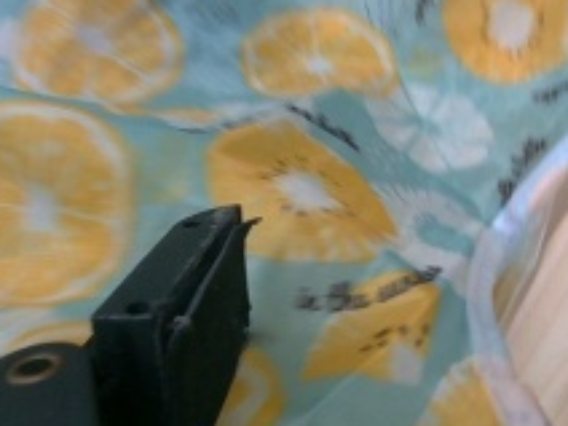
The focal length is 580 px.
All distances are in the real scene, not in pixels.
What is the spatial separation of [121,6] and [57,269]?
0.324 ft

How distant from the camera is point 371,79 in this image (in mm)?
210

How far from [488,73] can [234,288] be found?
0.151 m

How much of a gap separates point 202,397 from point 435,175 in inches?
5.19

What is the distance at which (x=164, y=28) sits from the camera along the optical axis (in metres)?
0.223

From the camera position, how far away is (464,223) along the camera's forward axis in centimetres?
18.2

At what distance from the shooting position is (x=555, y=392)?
6.39 inches

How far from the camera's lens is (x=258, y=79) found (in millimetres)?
217

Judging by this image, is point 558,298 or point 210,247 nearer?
point 210,247

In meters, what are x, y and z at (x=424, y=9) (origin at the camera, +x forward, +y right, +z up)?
(0.215, 0.054, 0.078)

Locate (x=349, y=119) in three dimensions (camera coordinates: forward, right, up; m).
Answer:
(0.203, 0.024, 0.033)

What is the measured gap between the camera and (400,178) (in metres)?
0.193

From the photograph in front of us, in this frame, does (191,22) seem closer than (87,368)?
No

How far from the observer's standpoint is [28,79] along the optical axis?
221 millimetres

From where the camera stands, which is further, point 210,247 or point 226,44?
point 226,44

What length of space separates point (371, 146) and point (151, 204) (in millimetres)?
74

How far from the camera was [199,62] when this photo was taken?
0.724 ft

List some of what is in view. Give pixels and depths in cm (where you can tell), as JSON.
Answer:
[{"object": "white-edged handle strap", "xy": [494, 282]}, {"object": "cloth", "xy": [79, 148], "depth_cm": 19.5}]
